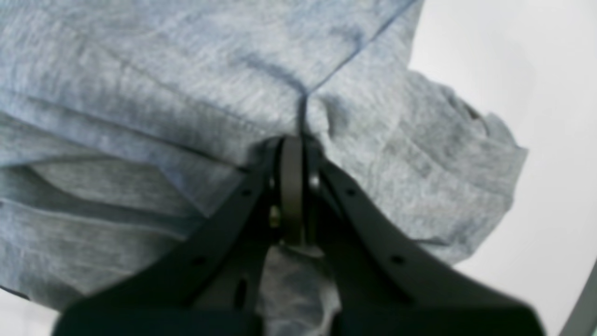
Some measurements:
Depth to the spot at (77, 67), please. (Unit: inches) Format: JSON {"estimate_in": 3.6}
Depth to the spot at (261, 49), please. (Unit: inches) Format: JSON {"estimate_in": 4.3}
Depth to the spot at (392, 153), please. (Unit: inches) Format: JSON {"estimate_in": 5.1}
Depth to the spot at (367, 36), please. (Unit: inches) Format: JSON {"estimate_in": 4.6}
